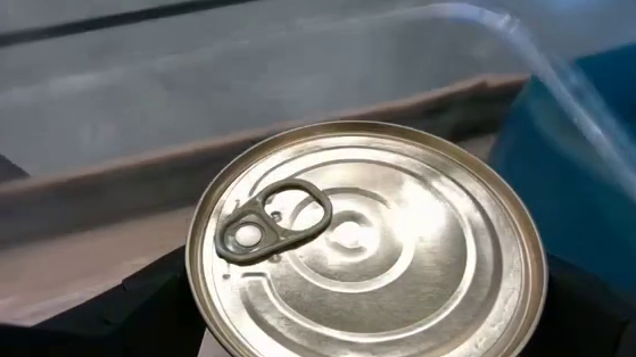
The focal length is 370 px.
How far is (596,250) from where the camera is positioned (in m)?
0.128

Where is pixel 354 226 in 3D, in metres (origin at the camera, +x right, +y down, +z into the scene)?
(0.009, 0.012, 0.088)

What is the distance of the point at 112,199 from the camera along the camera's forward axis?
169 millimetres

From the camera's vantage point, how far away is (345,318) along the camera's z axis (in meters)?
0.075

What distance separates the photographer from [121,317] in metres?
0.060

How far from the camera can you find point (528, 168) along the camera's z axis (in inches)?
6.16

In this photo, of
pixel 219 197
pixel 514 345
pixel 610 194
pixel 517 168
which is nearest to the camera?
pixel 514 345

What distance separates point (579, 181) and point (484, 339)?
9.4 centimetres

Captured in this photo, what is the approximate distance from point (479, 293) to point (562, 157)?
9.2cm

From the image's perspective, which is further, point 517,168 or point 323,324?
point 517,168

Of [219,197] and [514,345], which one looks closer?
[514,345]

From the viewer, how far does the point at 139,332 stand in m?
0.064

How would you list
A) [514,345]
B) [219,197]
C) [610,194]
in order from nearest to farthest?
[514,345], [219,197], [610,194]

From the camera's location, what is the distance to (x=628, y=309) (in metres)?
0.065

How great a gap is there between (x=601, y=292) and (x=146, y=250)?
0.167 meters

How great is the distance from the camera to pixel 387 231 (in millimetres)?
87

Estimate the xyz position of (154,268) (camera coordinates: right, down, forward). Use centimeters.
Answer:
(-3.8, 2.1, 8.2)

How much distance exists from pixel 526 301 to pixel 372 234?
3.4cm

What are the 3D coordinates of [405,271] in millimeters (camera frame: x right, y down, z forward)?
(19, 21, 81)

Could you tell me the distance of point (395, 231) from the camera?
0.087 m

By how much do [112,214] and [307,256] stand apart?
0.428ft

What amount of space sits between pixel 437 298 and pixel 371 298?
14 mm

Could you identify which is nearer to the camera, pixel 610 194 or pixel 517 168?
pixel 610 194
